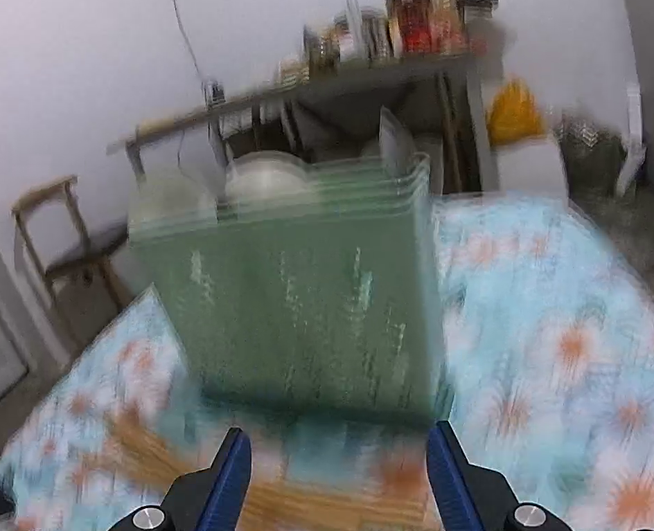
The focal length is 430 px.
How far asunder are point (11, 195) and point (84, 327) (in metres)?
0.658

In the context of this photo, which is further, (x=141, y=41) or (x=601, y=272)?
(x=141, y=41)

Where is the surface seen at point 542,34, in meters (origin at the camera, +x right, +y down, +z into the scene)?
(1.056, -1.214, 1.731)

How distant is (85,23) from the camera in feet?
5.370

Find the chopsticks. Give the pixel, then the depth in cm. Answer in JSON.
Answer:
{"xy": [271, 491], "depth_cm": 20.6}

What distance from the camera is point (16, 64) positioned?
4.281 feet

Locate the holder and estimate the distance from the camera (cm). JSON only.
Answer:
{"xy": [299, 291], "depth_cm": 21.4}

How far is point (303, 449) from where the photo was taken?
23.4 cm

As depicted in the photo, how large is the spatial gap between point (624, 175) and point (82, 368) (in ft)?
7.354

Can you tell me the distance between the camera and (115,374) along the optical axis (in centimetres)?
33.9

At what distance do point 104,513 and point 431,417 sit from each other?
21.4cm

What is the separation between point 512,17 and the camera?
1748mm

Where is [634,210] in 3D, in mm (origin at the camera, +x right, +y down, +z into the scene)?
(1371, -309, 1552)

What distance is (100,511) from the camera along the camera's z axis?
0.212m

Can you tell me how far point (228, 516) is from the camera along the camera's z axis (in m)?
0.078

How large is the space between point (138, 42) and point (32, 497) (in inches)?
95.32

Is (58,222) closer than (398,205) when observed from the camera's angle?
No

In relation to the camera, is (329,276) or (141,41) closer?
(329,276)

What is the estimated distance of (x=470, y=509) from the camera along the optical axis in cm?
7.5
